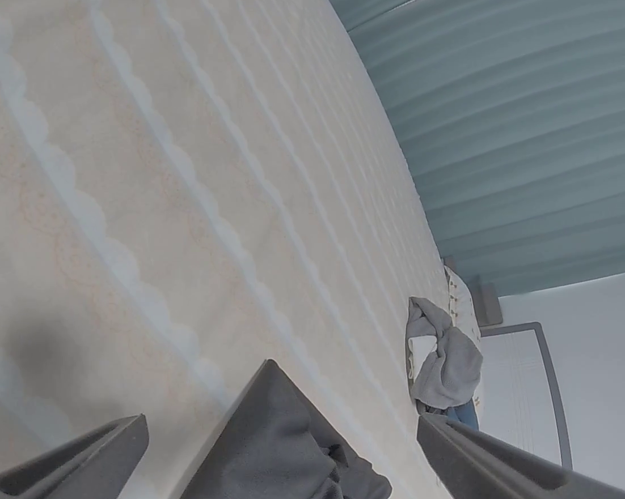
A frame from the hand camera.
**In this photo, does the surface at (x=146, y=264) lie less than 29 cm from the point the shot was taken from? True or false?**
true

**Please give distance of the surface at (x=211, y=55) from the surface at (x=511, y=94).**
Approximately 145.6 cm.

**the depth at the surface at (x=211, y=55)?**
Roughly 23.4 cm from the viewpoint.

